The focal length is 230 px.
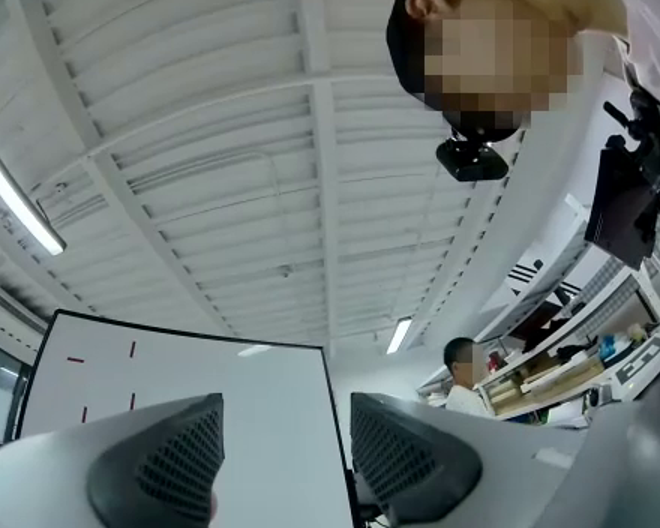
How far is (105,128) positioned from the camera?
0.979 meters

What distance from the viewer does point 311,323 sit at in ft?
11.261

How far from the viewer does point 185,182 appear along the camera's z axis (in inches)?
57.73

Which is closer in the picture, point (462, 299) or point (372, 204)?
point (372, 204)

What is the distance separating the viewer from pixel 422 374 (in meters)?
4.323

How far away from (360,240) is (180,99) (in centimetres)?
195.7

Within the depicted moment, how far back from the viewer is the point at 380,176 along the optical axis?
1889 millimetres

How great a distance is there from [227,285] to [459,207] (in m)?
2.721

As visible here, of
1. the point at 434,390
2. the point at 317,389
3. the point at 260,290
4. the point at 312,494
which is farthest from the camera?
the point at 434,390

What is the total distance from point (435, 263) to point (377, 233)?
46.34 inches

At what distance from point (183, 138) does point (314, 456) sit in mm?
1952

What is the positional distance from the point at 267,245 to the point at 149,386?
1.686m

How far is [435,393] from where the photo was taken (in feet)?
11.941

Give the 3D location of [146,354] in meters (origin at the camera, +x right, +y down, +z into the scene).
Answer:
(-0.657, 0.322, 0.610)

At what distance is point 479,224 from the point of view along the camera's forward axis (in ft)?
7.758

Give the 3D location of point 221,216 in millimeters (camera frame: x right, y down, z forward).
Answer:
(-907, -420, 1768)

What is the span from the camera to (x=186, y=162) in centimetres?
137.3

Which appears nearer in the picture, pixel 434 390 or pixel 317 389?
pixel 317 389

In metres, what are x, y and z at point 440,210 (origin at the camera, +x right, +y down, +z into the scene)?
(1.166, -0.568, 2.332)

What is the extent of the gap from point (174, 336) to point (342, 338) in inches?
136.74

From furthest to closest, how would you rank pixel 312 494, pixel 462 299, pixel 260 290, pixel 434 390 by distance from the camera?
pixel 434 390, pixel 462 299, pixel 260 290, pixel 312 494

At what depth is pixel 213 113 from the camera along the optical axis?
121.8 centimetres

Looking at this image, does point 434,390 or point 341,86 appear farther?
point 434,390
